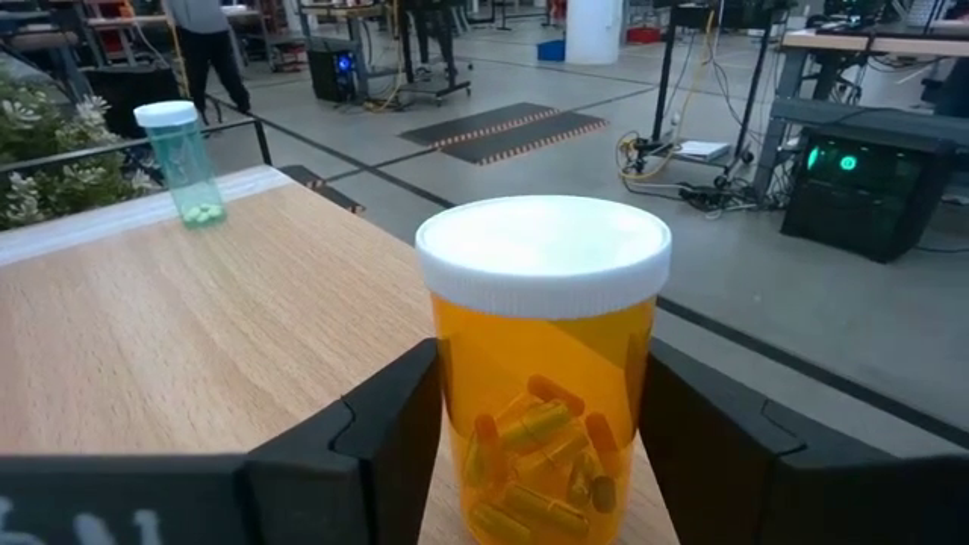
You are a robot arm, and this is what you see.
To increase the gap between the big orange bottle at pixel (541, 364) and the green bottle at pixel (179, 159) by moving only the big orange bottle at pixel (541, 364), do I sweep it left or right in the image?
Right

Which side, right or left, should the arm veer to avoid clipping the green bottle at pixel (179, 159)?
Right

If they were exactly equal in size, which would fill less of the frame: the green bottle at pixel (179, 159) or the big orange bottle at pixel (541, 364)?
The green bottle

